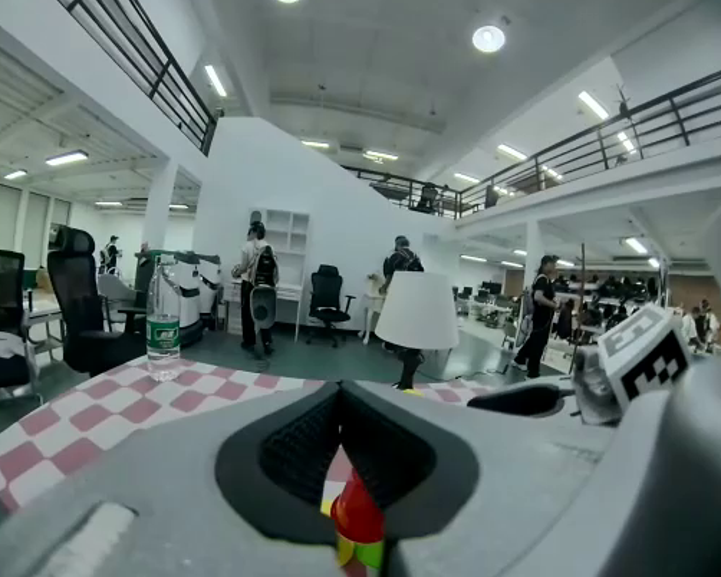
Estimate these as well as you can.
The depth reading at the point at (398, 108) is 512cm.
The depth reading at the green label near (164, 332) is 41cm.
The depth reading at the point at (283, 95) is 477cm.
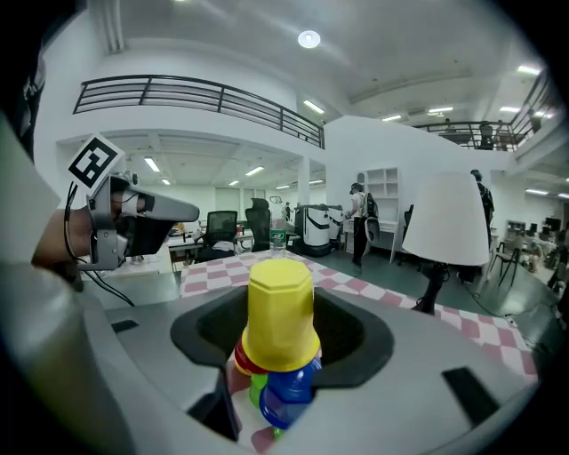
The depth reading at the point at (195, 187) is 570cm.
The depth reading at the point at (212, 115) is 190cm.
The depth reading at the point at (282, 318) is 7cm.
